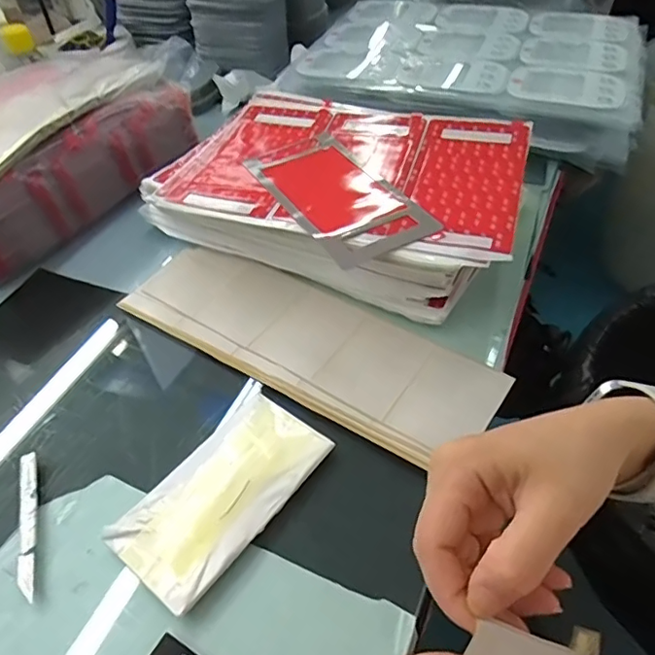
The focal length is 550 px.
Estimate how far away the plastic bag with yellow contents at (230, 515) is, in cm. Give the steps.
Edges: (298, 419), (138, 579)
Actual size across the view ≈ 15.7 cm
Apparent size = sqrt((298 - 138)^2 + (579 - 419)^2) = 226 px
Distance from the camera = focal length * actual size / apparent size = 550 * 15.7 / 226 = 38.2 cm
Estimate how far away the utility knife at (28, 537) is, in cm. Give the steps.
Edges: (31, 452), (27, 601)
Actual size across the view ≈ 10.2 cm
Apparent size = sqrt((31 - 27)^2 + (601 - 452)^2) = 149 px
Distance from the camera = focal length * actual size / apparent size = 550 * 10.2 / 149 = 37.7 cm
